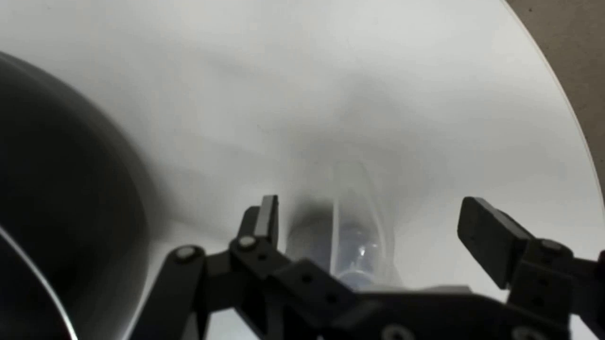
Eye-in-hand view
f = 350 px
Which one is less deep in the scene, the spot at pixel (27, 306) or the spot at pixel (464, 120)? The spot at pixel (464, 120).
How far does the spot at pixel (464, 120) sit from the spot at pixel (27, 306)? Roughly 13.5 inches.
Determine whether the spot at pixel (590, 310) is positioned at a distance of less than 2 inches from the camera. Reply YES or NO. NO.
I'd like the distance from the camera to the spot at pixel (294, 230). Roughly 9.8 inches.
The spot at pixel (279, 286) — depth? Roughly 3.6 inches.
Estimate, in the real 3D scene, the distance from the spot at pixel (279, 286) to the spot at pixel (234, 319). Roughly 8.5 inches.
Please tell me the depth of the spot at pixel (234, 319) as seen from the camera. Roughly 11.1 inches.
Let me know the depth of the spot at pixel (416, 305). Roughly 3.6 inches.
